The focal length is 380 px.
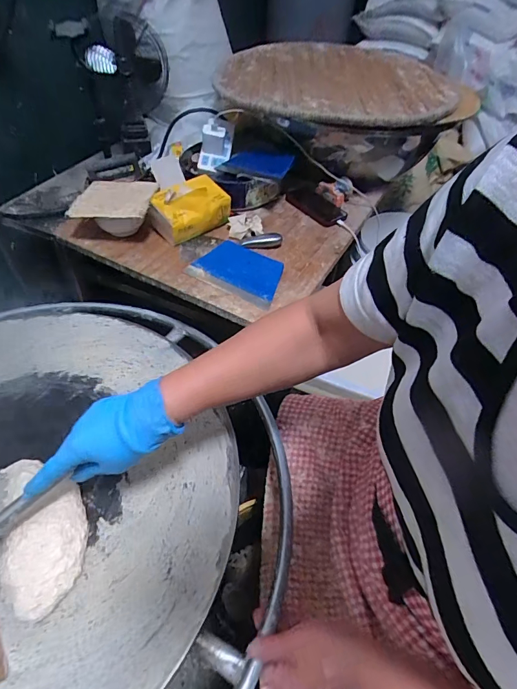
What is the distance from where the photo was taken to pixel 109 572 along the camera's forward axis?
1.357ft

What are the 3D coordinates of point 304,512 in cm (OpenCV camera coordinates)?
(7.1, 25.7, 59.1)

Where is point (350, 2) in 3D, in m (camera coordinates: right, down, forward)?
(0.417, -1.550, 1.742)

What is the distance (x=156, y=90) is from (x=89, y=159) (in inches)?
10.76

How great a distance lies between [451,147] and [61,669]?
187.9 centimetres

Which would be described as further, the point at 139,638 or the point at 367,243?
the point at 367,243

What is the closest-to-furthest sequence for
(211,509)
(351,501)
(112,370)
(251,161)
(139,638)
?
1. (139,638)
2. (211,509)
3. (351,501)
4. (112,370)
5. (251,161)

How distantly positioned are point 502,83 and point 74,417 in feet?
6.187

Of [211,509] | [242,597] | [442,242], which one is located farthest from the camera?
[242,597]

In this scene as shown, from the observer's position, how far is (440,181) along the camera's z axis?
1.589 meters

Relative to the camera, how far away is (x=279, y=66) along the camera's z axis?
1.007m

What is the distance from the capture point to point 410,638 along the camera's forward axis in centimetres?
38.5

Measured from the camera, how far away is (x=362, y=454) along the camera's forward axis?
1.810ft

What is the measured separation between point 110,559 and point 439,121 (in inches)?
41.54

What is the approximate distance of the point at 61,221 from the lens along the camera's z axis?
2.906 feet

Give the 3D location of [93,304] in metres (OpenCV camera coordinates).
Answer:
(-0.314, -0.076, 0.732)

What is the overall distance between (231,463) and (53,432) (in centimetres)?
23.9

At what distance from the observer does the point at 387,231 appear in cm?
111.9

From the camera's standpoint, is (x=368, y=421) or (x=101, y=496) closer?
(x=101, y=496)

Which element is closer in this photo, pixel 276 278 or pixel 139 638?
pixel 139 638

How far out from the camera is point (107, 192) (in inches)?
32.94

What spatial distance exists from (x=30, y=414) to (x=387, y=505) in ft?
1.546

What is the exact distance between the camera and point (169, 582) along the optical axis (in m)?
0.411
